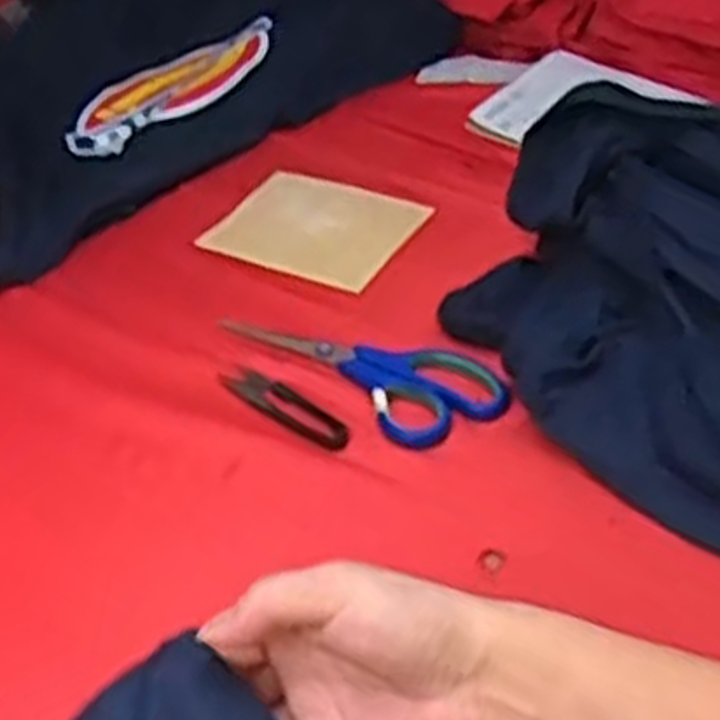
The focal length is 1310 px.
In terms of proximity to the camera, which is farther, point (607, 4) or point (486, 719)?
point (607, 4)

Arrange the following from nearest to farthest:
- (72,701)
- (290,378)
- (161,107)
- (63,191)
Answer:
1. (72,701)
2. (290,378)
3. (63,191)
4. (161,107)

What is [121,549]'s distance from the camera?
669mm

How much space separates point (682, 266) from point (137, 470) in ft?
0.999

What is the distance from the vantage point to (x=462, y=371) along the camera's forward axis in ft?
2.452

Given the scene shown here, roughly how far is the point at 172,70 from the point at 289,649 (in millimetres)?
642

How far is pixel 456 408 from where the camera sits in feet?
2.397

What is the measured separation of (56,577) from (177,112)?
460 mm

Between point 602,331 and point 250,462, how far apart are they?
0.648 feet

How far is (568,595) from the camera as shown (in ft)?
2.100

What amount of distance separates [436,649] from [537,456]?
0.719 feet

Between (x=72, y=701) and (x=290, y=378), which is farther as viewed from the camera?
(x=290, y=378)

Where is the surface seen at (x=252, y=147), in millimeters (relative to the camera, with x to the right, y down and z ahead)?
(-81, -160, 979)

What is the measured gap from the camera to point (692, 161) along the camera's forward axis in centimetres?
70.5

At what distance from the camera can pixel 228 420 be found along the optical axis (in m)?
0.734

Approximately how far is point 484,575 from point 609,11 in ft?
1.670

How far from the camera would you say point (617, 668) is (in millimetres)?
469

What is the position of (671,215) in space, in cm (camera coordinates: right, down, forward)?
(16.2, -7.6, 69.4)

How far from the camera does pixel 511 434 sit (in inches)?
27.71

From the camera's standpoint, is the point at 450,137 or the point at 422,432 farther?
the point at 450,137

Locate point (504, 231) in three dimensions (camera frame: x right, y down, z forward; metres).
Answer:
(0.090, -0.080, 0.824)

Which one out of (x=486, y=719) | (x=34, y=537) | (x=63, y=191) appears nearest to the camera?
(x=486, y=719)

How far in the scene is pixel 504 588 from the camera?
643 millimetres
